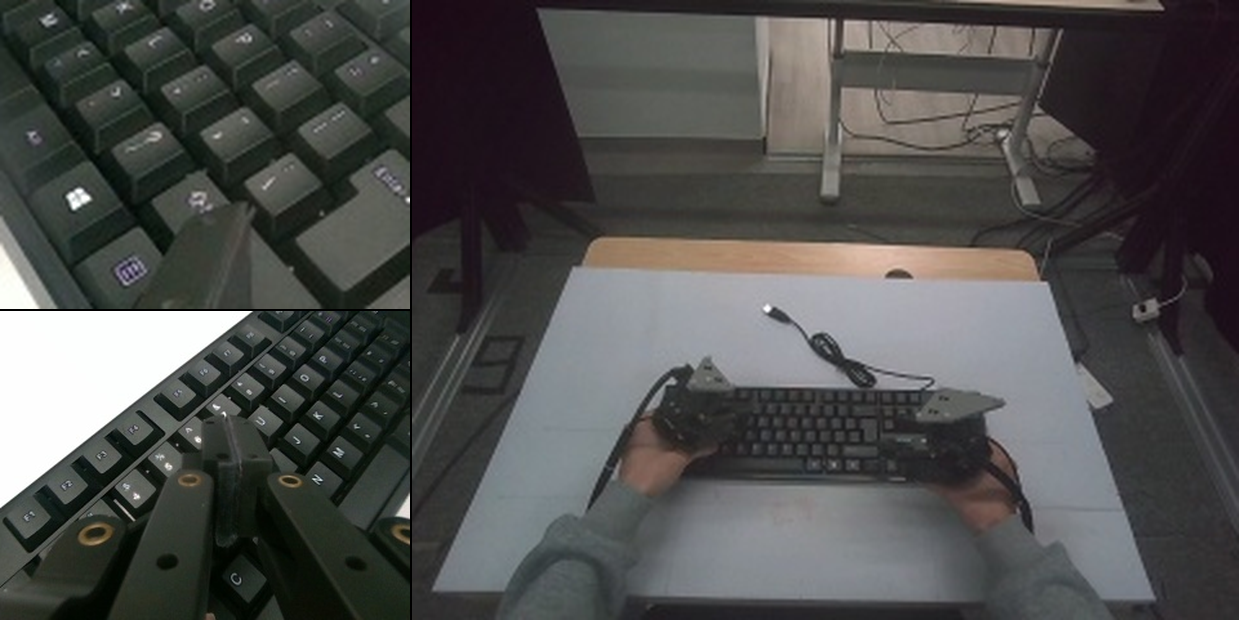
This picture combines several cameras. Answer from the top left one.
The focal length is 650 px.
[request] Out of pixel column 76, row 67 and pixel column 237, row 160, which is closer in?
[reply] pixel column 237, row 160
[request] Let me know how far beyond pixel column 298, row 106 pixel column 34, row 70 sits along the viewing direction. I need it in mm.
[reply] roughly 29mm
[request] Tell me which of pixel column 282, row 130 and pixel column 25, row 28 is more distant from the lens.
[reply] pixel column 25, row 28
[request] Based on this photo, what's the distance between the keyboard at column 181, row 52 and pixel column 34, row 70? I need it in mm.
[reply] roughly 41mm
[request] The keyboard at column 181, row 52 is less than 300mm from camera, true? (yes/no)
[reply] yes
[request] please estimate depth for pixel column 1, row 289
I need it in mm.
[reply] roughly 165mm
